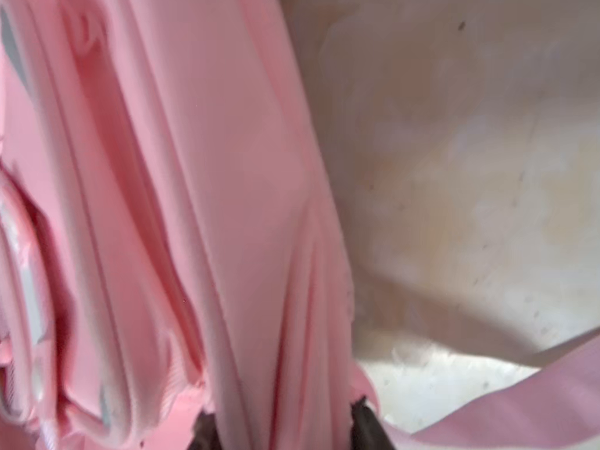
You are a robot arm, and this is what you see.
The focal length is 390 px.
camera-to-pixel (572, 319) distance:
15.3 cm
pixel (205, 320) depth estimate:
8.3 cm
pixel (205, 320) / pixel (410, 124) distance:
12.3 cm
